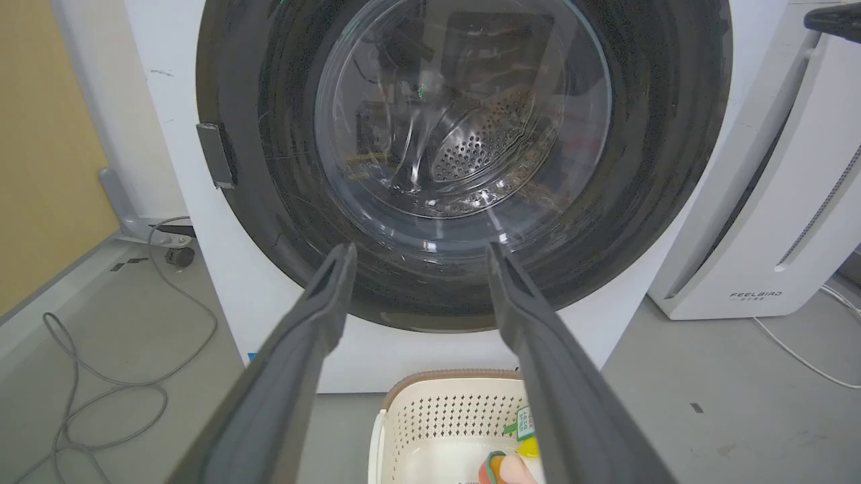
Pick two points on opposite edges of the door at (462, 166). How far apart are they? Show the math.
Actual span ≈ 48.5 cm
Edge pixels: (208, 166), (705, 166)
Span in pixels = 705 − 208 = 497 px
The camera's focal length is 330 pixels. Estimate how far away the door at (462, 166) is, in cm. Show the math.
Depth = focal length × actual span / span in pixels = 330 × 48.5 / 497 = 32.2 cm
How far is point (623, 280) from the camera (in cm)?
46.2
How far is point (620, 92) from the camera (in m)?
0.322
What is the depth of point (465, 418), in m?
0.521
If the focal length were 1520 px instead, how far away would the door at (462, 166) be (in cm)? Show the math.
Depth = focal length × actual span / span in pixels = 1520 × 48.5 / 497 = 148.3 cm
